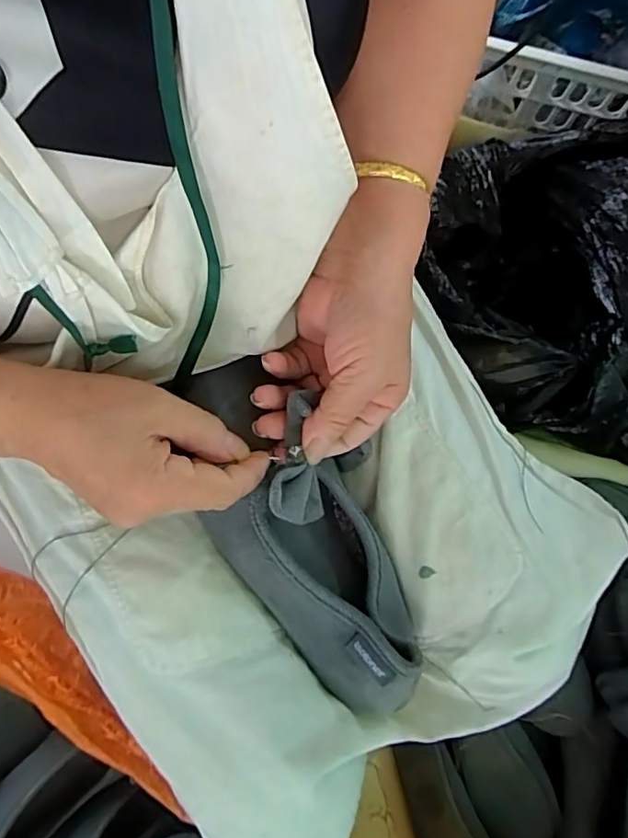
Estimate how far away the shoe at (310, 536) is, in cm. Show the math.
Opposite edges: (253, 357), (357, 715)
Real size across the line of sight ~ 23.0 cm
Size in pixels = sqrt((357 - 253)**2 + (715 - 357)**2) = 373 px
Focal length ~ 540 px
Depth = focal length * real size / size in pixels = 540 * 23.0 / 373 = 33.3 cm
